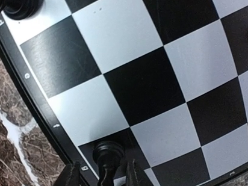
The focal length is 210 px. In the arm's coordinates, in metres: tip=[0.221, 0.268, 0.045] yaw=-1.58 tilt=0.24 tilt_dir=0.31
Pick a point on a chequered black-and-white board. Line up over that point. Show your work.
Chequered black-and-white board: pixel (119, 31)
Going straight down, the gripper lands at: (102, 172)
Gap right in the image ≈ 0.006 m
Gap up in the image ≈ 0.067 m
Image right, in the arm's axes = (cos(yaw), sin(yaw)) = (cos(-1.58), sin(-1.58)) = (-0.009, -1.000)
Image up, in the arm's axes = (-sin(yaw), cos(yaw)) = (1.000, -0.009)
Move = gap right × image right + gap up × image up = 0.006 × (-0.009, -1.000) + 0.067 × (1.000, -0.009) = (0.067, -0.007) m
Goal = tip + move = (0.221, 0.268) + (0.067, -0.007) = (0.288, 0.261) m
Length of the move = √(0.067² + (-0.007)²) = 0.067 m
Lined up already (within 0.02 m)? 0.067 ≥ 0.02, so no
